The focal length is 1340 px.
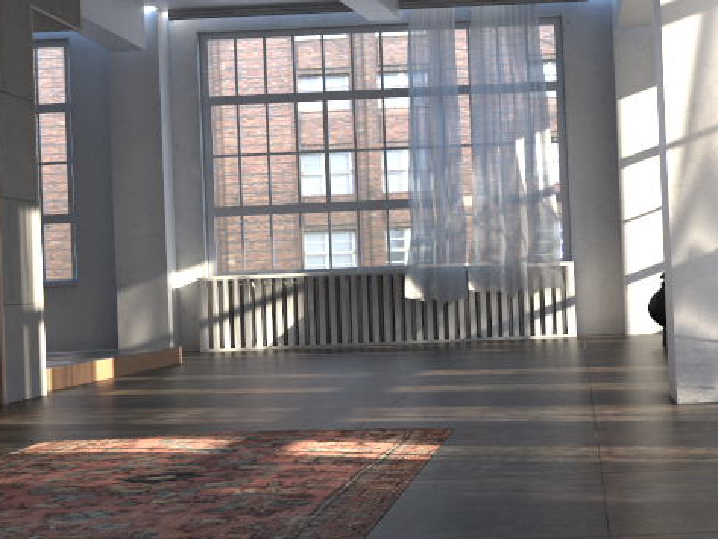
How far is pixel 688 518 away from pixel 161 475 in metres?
2.11

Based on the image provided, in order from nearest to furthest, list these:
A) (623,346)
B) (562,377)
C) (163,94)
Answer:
1. (562,377)
2. (623,346)
3. (163,94)

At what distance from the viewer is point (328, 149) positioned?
52.3ft

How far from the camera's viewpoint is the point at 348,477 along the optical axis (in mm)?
4606

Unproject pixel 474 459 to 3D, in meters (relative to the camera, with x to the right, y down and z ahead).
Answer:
(0.42, 0.70, 4.94)

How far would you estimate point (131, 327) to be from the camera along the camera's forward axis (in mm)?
15967

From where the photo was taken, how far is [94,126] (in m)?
16.4

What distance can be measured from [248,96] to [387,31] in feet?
5.93

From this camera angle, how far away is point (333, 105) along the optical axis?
15944mm

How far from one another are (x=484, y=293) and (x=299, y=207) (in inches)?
96.0

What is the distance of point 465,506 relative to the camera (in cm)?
390

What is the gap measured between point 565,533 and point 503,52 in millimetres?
12531

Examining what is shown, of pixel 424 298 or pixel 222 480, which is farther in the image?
pixel 424 298

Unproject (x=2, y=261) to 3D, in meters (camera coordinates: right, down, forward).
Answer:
(-2.29, -0.05, 9.15)

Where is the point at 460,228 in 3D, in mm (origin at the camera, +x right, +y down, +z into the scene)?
(1153, -465, 15246)

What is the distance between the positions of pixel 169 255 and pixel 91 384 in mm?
5438

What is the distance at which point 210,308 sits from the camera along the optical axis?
16.2 m

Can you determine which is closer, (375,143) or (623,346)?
(623,346)

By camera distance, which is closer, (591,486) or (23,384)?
(591,486)

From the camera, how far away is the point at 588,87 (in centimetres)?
1550

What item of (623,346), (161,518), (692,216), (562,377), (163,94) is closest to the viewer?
(161,518)

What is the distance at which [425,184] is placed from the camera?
15.6 metres

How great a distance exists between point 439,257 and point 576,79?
2.65m
